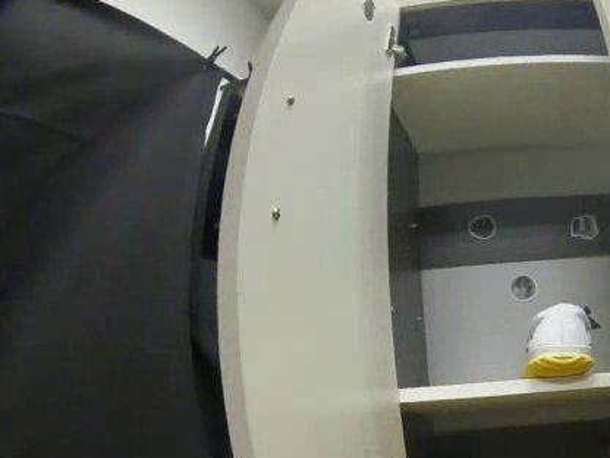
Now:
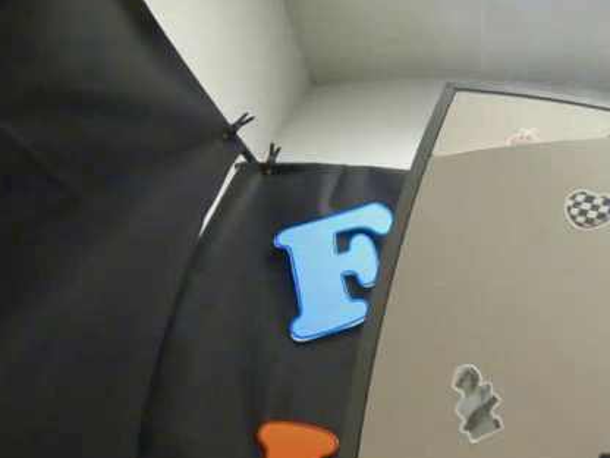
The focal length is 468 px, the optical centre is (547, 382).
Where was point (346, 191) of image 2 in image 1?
hidden
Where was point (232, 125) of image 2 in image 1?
[208, 58]
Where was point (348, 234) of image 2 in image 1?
hidden
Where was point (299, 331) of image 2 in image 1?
hidden
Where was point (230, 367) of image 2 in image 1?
hidden
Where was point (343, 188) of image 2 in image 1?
hidden
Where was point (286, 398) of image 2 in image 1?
hidden
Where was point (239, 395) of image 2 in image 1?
hidden
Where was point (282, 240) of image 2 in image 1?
hidden
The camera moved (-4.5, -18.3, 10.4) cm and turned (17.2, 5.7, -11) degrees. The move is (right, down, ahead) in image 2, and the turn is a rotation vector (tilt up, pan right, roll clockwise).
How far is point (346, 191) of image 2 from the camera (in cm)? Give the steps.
Match in image 1: hidden, so can't triangulate
Depth by eye ≈ 90.7 cm
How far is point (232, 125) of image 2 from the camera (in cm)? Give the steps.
Match in image 1: (208, 58)
Lens distortion: too large to triangulate
Depth by eye ≈ 68.9 cm
